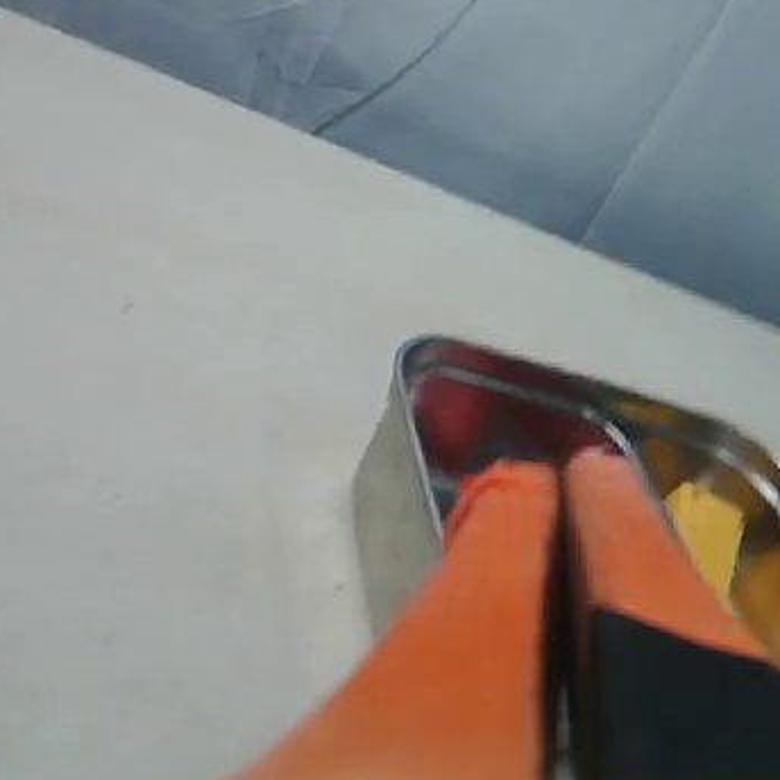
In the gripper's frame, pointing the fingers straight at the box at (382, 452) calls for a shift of 6.5 centimetres left and 15.2 centimetres down.
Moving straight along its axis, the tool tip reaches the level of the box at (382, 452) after 26.9 centimetres.
